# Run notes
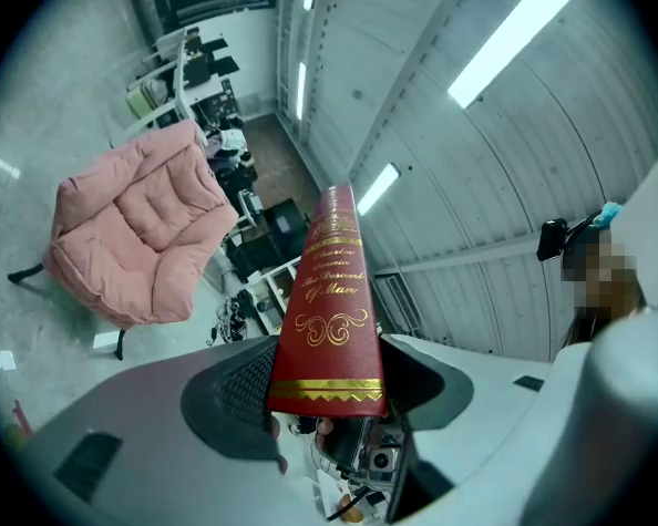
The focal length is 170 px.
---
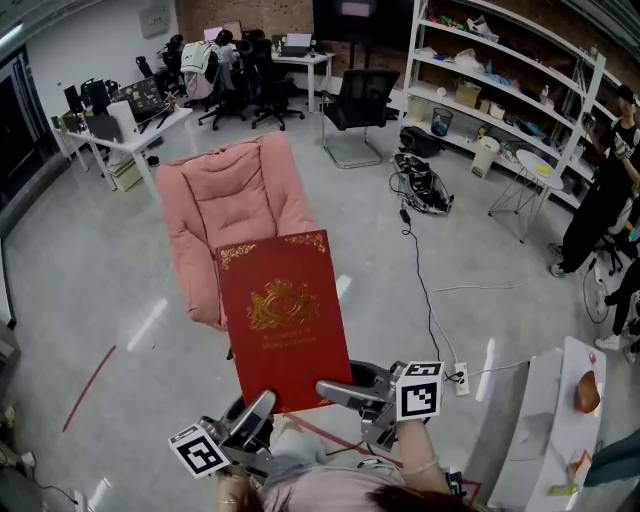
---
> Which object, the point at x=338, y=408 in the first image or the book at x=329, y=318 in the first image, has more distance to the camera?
The book at x=329, y=318 in the first image.
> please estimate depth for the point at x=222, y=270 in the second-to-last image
7.9 feet.
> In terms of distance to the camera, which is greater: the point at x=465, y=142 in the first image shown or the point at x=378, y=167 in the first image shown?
The point at x=378, y=167 in the first image shown.
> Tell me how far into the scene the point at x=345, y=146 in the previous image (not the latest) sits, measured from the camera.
8.9 feet.
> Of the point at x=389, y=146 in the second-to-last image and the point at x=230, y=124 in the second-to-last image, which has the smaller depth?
The point at x=389, y=146 in the second-to-last image.
